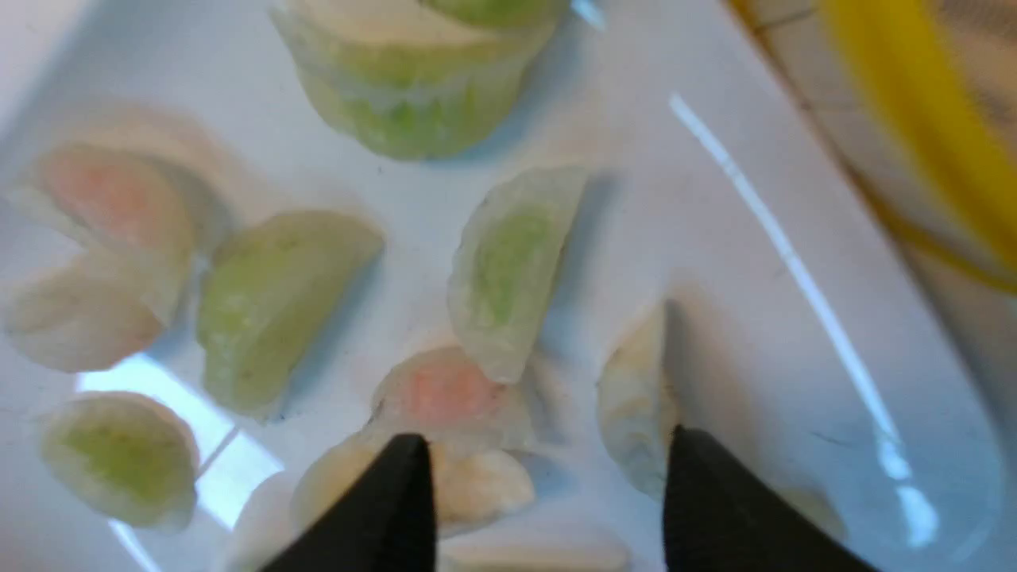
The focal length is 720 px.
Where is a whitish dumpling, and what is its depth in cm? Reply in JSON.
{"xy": [636, 405], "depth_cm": 18.0}
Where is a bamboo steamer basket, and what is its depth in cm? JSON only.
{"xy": [914, 119], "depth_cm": 10.7}
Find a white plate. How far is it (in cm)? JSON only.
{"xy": [715, 239], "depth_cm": 17.3}
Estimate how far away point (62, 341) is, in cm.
17.8
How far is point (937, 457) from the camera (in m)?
0.18
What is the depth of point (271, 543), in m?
0.21
